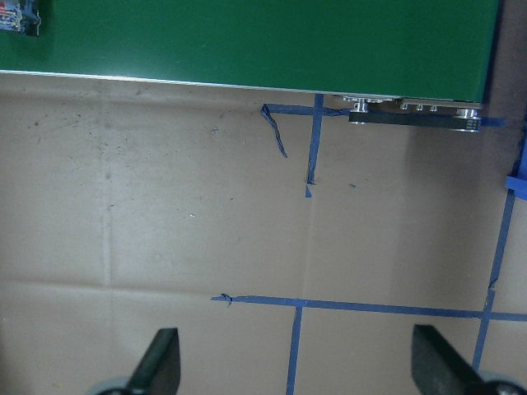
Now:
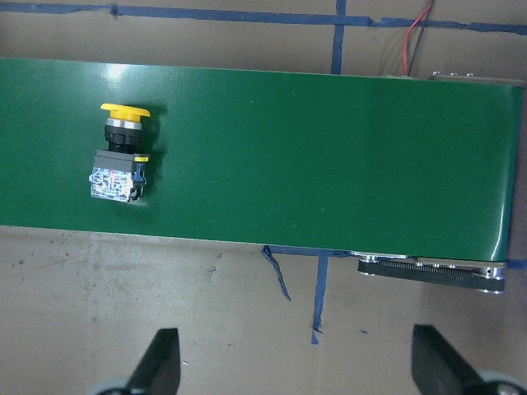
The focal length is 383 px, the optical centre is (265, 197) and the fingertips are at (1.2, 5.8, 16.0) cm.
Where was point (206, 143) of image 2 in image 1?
out of view
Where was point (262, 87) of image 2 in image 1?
out of view
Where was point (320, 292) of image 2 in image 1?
[314, 149]
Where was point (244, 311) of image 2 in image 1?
[245, 168]
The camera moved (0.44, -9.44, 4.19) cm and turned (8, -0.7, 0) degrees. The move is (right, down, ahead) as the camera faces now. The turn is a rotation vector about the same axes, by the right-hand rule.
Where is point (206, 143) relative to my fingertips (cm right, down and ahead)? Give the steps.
Same point in image 1: out of view, so can't triangulate
Depth ≈ 33.5 cm
Right of the camera = (x - centre x) * depth / focal length = (206 - 265) * 33.5 / 383 = -5.2 cm
Down from the camera = (y - centre y) * depth / focal length = (143 - 197) * 33.5 / 383 = -4.7 cm
Offset = (right, down, depth) - fingertips = (-5.2, -4.7, 33.5) - (1.2, 5.8, 16.0) = (-6.4, -10.5, 17.5) cm
Is that point where the fingertips would close? no
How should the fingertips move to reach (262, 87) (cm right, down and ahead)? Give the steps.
Same point in image 1: out of view, so can't triangulate
Depth ≈ 32.9 cm
Right of the camera = (x - centre x) * depth / focal length = (262 - 265) * 32.9 / 383 = -0.3 cm
Down from the camera = (y - centre y) * depth / focal length = (87 - 197) * 32.9 / 383 = -9.4 cm
Offset = (right, down, depth) - fingertips = (-0.3, -9.4, 32.9) - (1.2, 5.8, 16.0) = (-1.5, -15.2, 16.9) cm
Is that point where the fingertips would close? no
